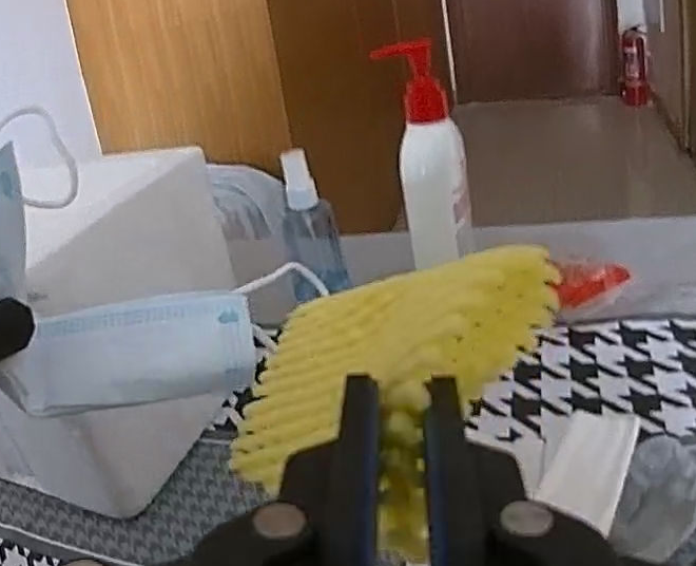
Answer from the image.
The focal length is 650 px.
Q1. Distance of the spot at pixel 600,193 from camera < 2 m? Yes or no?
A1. no

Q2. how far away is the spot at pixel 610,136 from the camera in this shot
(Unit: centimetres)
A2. Looks like 292.0 cm.

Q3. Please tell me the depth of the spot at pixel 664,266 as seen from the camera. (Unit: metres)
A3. It's roughly 0.468 m from the lens.

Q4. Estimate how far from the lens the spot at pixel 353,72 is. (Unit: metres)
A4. The depth is 1.992 m.

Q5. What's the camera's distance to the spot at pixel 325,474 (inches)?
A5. Estimated at 3.6 in.

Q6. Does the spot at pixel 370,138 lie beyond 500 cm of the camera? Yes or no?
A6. no

